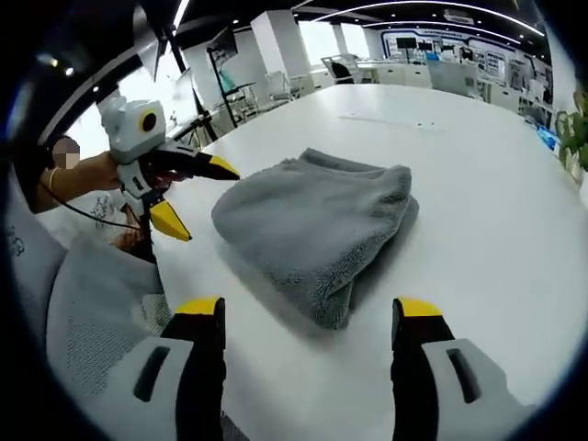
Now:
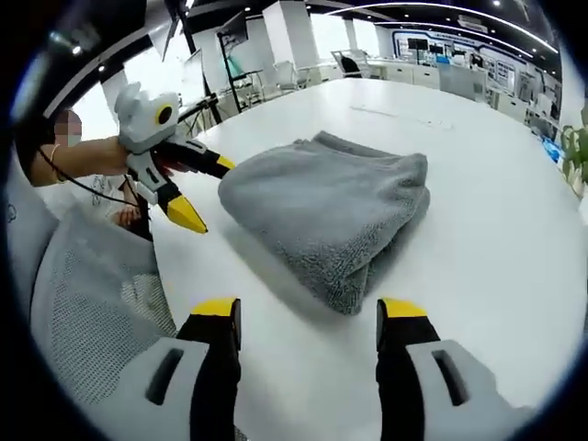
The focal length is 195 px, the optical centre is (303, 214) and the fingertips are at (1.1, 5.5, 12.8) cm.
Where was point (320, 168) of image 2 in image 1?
[306, 188]
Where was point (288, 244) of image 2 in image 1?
[273, 269]
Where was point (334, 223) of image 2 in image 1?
[319, 245]
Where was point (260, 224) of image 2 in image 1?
[251, 248]
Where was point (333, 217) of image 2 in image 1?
[317, 238]
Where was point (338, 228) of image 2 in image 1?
[322, 249]
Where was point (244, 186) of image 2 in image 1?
[236, 211]
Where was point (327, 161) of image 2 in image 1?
[313, 180]
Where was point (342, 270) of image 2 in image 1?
[322, 291]
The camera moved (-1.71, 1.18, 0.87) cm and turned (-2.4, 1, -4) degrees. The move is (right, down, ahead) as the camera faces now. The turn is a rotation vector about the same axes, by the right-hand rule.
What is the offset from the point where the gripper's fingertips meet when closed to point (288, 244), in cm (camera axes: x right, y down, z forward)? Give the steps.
In image 1: (273, 269)
Lens distortion: too large to triangulate
Estimated depth ≈ 14.1 cm
Right of the camera = (x - centre x) × depth / focal length = (288 - 303) × 14.1 / 195 = -1.1 cm
Down from the camera = (y - centre y) × depth / focal length = (244 - 214) × 14.1 / 195 = 2.2 cm
From the fingertips = (right, down, depth) - fingertips = (-1.1, 2.2, 14.1) - (1.1, 5.5, 12.8) = (-2.2, -3.3, 1.3) cm
Would closing now pinch that exact spot? no
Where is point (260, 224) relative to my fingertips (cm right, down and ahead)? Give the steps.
In image 1: (251, 248)
Lens distortion: too large to triangulate
Estimated depth ≈ 16.4 cm
Right of the camera = (x - centre x) × depth / focal length = (260 - 303) × 16.4 / 195 = -3.6 cm
Down from the camera = (y - centre y) × depth / focal length = (224 - 214) × 16.4 / 195 = 0.8 cm
From the fingertips = (right, down, depth) - fingertips = (-3.6, 0.8, 16.4) - (1.1, 5.5, 12.8) = (-4.7, -4.7, 3.6) cm
Would closing now pinch that exact spot? no
